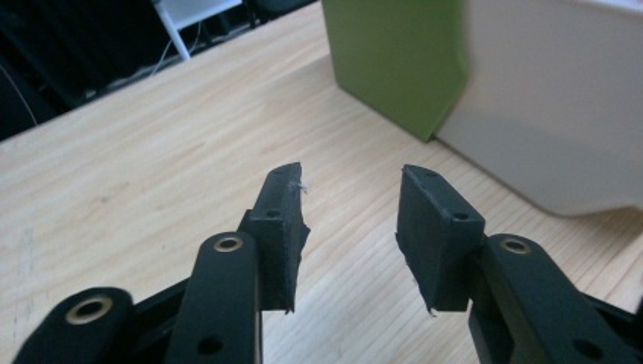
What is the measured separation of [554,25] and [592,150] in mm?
59

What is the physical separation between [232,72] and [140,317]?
1.197 ft

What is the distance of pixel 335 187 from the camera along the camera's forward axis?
233 millimetres

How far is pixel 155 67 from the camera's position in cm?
179.9

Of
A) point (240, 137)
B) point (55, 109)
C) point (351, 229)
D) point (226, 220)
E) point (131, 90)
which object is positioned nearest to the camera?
point (351, 229)

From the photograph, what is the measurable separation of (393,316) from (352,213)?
70 mm

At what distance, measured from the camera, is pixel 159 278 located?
0.211 metres

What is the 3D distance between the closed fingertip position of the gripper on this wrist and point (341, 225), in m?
0.099

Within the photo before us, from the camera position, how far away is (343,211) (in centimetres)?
21.7

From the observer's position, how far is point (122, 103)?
1.271ft

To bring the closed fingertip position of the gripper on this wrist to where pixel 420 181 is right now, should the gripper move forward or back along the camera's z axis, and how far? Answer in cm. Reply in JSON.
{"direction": "back", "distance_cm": 2.1}

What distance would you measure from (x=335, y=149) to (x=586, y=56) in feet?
0.535

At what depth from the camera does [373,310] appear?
171 millimetres

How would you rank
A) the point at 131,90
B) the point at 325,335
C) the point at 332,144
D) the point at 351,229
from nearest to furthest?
the point at 325,335
the point at 351,229
the point at 332,144
the point at 131,90

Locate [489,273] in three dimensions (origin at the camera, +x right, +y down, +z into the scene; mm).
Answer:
(35, 19, 68)

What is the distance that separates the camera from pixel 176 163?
28.8cm

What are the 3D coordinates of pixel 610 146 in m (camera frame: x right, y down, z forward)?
(0.123, -0.015, 0.139)

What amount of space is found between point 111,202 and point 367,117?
22.4cm

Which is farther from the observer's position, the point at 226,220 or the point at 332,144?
the point at 332,144

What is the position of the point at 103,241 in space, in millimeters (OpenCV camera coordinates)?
(-161, 44, 241)

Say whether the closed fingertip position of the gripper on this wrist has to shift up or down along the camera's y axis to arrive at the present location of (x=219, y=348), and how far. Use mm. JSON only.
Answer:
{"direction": "down", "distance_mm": 18}

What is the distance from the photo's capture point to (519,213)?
0.626 ft

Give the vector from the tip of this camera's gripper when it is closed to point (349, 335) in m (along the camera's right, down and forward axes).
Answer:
(0.004, 0.070, 0.051)

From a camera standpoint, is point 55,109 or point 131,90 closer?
point 131,90

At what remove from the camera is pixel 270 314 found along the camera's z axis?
0.181 metres

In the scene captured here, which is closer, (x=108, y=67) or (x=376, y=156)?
(x=376, y=156)

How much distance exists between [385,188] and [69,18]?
197.1 cm
